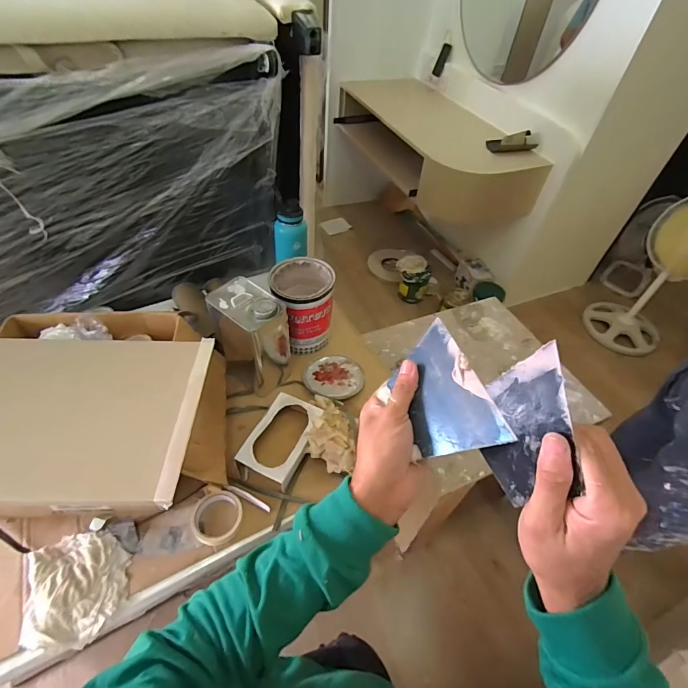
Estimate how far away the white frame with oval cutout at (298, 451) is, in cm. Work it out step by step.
Opposite edges: (304, 400), (258, 474)
Actual size ≈ 19.0 cm
Size in the image = √((304 − 258)² + (474 − 400)²) = 87 px
Focal length ≈ 390 px
Depth = focal length × actual size / size in the image = 390 × 19.0 / 87 = 85.2 cm
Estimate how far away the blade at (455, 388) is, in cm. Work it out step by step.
Opposite edges: (435, 319), (512, 442)
Actual size ≈ 14.1 cm
Size in the image = √((512 − 435)² + (442 − 319)²) = 145 px
Depth = focal length × actual size / size in the image = 390 × 14.1 / 145 = 37.9 cm
